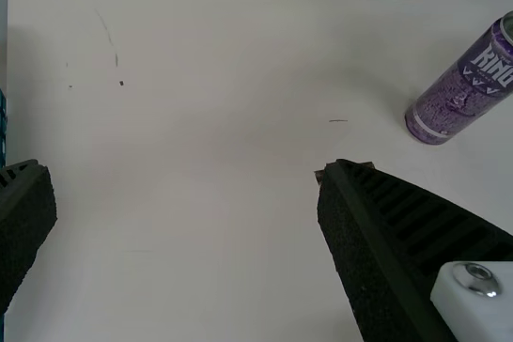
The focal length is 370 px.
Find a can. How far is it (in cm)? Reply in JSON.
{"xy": [464, 93], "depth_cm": 34.6}
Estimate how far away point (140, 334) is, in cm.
31.1
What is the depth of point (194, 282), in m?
0.333
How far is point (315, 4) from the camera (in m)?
0.513
